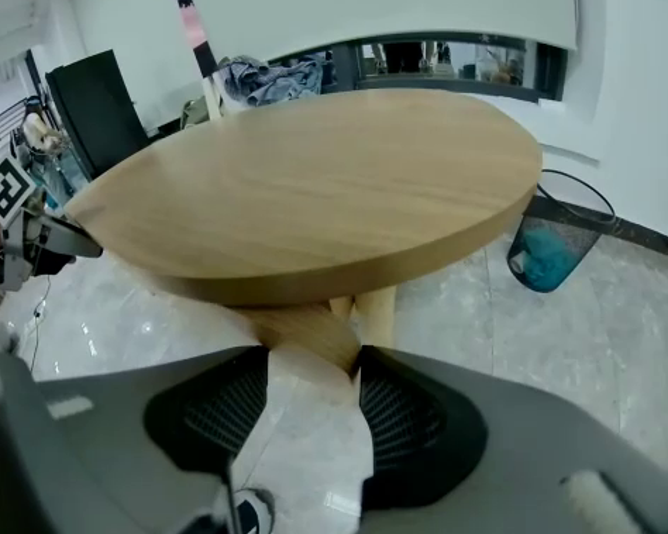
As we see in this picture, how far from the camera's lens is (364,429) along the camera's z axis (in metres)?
0.37

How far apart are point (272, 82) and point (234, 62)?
18.0 cm

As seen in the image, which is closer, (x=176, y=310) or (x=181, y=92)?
(x=176, y=310)

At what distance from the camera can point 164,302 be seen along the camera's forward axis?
617mm

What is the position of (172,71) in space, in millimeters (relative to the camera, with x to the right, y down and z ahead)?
(-1035, -1259, 789)

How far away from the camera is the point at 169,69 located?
0.78m

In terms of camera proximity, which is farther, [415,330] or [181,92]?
[181,92]

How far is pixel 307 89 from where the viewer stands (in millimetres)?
677

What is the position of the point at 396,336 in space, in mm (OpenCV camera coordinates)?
(147, 162, 486)

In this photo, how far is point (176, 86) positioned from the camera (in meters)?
0.88

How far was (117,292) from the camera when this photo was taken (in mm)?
674

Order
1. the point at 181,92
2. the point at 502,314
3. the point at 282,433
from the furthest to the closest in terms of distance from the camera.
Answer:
the point at 181,92 → the point at 502,314 → the point at 282,433

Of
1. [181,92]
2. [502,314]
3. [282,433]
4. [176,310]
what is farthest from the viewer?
[181,92]

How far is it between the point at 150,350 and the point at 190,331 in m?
0.16

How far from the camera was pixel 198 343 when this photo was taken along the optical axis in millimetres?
516

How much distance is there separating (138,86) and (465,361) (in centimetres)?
252.0

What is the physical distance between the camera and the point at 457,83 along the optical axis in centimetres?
63.2

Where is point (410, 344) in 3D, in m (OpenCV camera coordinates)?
(0.176, 0.178, 0.468)

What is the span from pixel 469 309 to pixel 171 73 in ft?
6.50

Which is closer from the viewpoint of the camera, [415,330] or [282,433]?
[282,433]

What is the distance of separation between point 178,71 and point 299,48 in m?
0.90

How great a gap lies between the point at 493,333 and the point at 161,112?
2292 millimetres

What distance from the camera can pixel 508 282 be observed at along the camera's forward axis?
521mm
